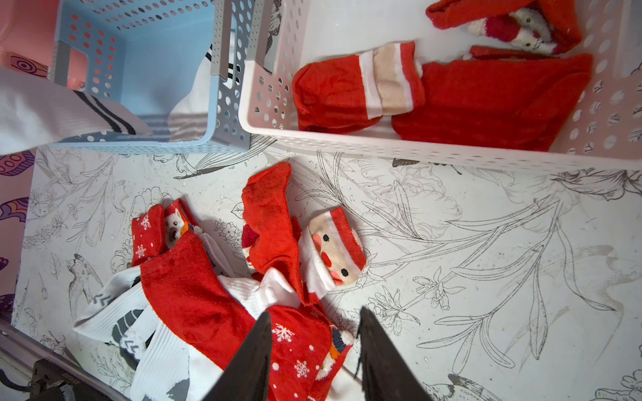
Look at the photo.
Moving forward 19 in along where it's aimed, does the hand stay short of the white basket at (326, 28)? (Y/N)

N

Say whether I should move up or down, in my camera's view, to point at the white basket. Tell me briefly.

Needs to go up.

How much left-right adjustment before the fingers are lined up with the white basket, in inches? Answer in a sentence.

That's 0.4 in to the right.

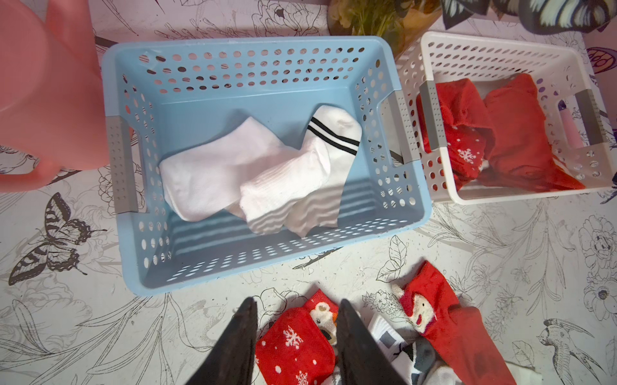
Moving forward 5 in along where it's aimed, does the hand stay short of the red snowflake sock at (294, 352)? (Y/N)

N

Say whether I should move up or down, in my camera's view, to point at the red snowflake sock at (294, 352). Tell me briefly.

Needs to go down.

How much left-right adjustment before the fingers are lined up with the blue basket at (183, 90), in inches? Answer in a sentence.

That's 5.4 in to the left.

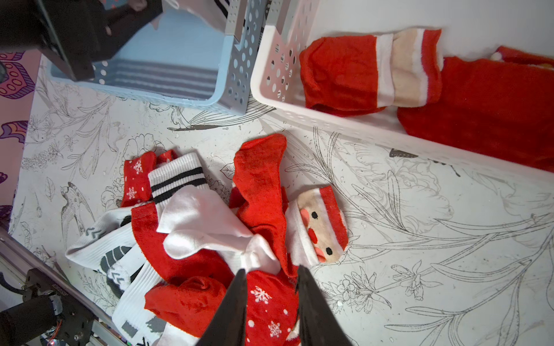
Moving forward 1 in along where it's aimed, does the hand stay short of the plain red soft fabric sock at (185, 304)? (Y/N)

Y

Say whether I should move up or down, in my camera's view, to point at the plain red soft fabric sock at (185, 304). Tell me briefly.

Needs to go down.

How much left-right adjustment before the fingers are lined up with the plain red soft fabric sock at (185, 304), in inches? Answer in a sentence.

That's 3.6 in to the left.

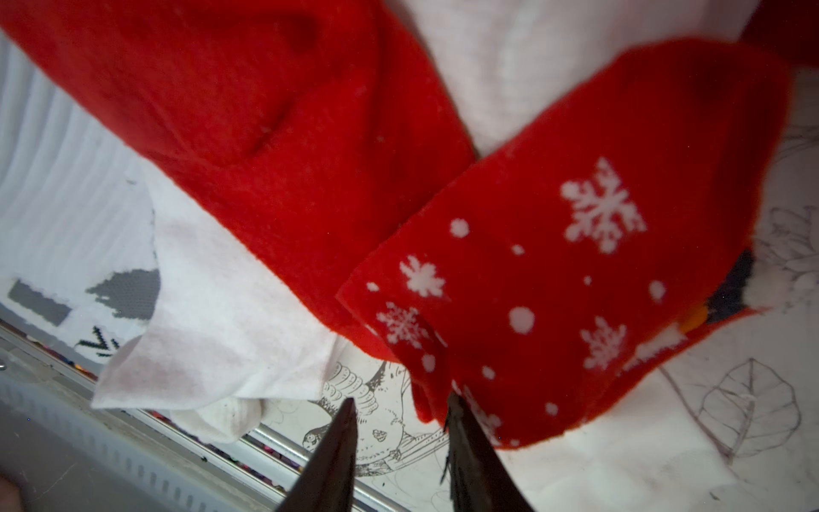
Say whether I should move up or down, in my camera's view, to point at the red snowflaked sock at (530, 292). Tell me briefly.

Needs to go up.

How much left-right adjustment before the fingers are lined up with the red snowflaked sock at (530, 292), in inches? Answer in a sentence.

That's 1.3 in to the right.

